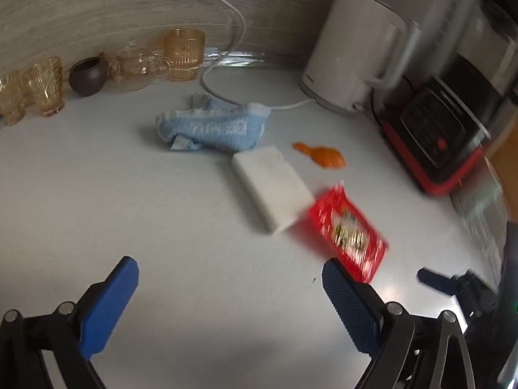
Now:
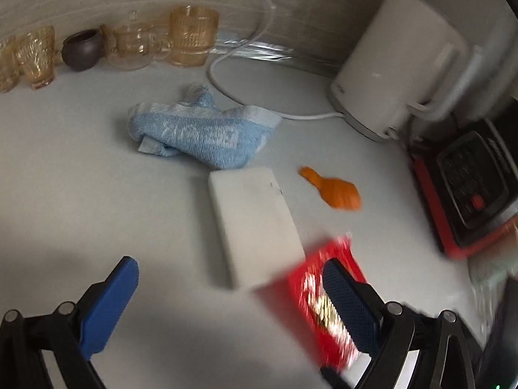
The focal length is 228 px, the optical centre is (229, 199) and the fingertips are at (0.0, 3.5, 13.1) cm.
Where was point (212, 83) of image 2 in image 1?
[209, 91]
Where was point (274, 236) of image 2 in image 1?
[291, 191]
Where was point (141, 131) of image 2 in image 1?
[175, 132]
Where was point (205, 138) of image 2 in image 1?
[225, 130]
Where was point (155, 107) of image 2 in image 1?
[178, 113]
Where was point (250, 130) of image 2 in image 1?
[254, 120]
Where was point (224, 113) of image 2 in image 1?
[232, 111]
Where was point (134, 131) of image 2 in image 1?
[167, 133]
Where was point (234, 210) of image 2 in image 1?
[258, 177]
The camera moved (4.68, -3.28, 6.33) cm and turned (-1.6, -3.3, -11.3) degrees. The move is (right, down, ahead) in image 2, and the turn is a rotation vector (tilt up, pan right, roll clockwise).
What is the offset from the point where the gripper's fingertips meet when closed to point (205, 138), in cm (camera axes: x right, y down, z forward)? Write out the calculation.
Same point in image 1: (225, 130)
Lens distortion: small
With the camera's turn undone = (225, 130) rotated by (1.6, 3.3, 11.3) degrees = (252, 125)
Parallax in x = 252 − 205 = 47 px
Pixels from centre = 252 − 229 = 23 px
Depth = (focal length × move right − pixels from centre × move ahead) / parallax = (228 × 4.68 − 23 × 6.33) / 47 = (1067.04 − 145.59) / 47 = 921.45 / 47 = 19.6 cm
Right of the camera ≈ -2.2 cm
Down from the camera ≈ -5.4 cm
From the fingertips = (right, down, depth) − fingertips = (-2.2, -5.4, 19.6) − (0.0, 3.5, 13.1) = (-2.2, -8.9, 6.5) cm
Between the fingers? no
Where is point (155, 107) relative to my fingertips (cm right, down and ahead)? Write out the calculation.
Same point in image 1: (178, 113)
Lens distortion: too large to triangulate
Depth by eye ≈ 19.8 cm
Right of the camera ≈ -7.2 cm
Down from the camera ≈ -8.9 cm
From the fingertips = (right, down, depth) − fingertips = (-7.2, -8.9, 19.8) − (0.0, 3.5, 13.1) = (-7.2, -12.4, 6.7) cm
Between the fingers? no
